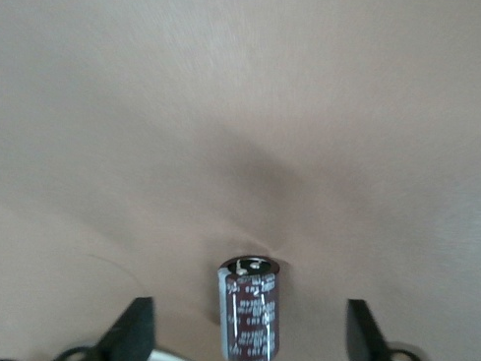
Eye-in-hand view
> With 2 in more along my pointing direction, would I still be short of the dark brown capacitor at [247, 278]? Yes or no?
No.
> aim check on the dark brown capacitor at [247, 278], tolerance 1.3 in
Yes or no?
Yes.
